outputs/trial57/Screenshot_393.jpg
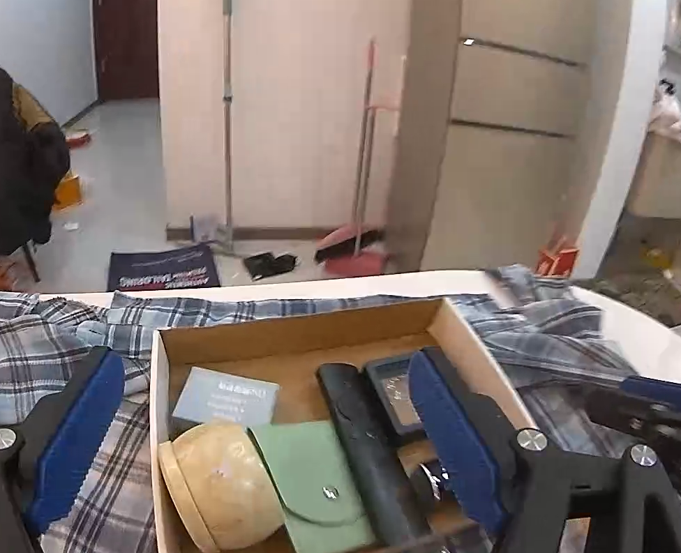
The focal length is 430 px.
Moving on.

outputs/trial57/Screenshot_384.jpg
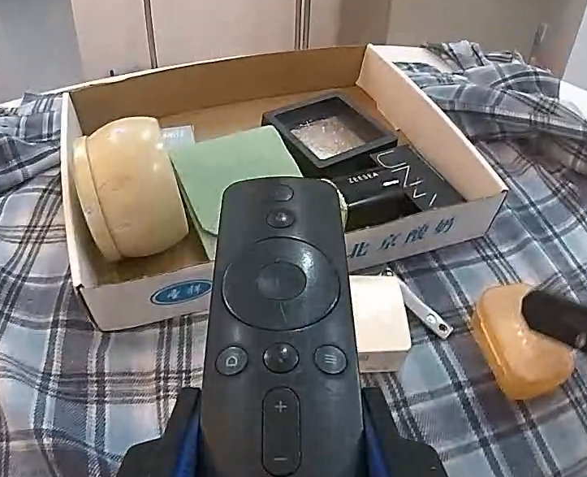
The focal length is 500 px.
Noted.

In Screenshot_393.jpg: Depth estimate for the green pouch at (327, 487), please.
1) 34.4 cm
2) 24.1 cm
2
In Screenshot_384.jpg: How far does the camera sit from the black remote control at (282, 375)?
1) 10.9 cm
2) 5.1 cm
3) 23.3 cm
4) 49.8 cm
1
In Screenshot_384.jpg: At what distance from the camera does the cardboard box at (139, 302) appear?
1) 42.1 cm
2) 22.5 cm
2
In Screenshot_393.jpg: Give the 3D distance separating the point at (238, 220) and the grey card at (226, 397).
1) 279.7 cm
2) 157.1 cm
2
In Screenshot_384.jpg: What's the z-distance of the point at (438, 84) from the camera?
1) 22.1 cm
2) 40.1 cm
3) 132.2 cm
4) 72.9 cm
2
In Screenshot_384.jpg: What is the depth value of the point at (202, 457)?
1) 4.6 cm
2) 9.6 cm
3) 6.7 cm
2
